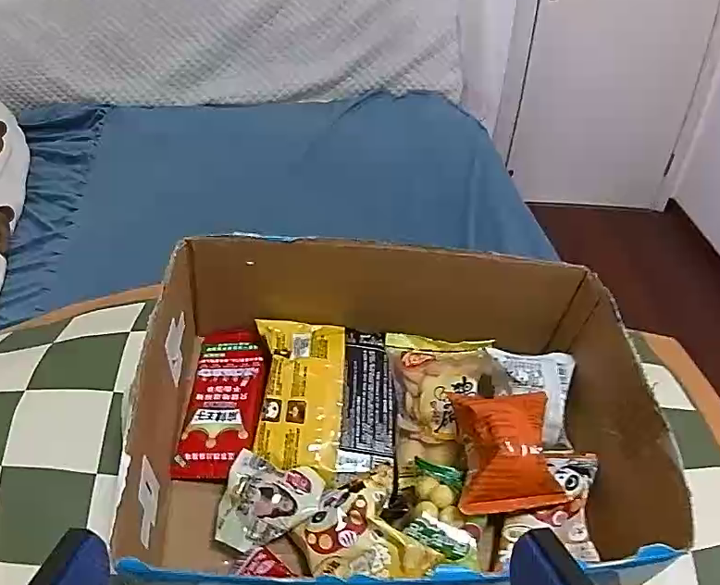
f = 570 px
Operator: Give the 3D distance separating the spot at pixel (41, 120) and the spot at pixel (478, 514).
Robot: approx. 165.7 centimetres
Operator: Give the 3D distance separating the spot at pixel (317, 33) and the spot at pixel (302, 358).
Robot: approx. 143.3 centimetres
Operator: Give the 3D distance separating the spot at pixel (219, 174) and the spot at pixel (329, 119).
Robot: approx. 40.2 centimetres
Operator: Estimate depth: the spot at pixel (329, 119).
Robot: approx. 156.7 centimetres
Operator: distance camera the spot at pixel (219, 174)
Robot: approx. 133.0 centimetres
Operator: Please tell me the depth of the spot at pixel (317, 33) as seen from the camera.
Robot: approx. 158.8 centimetres
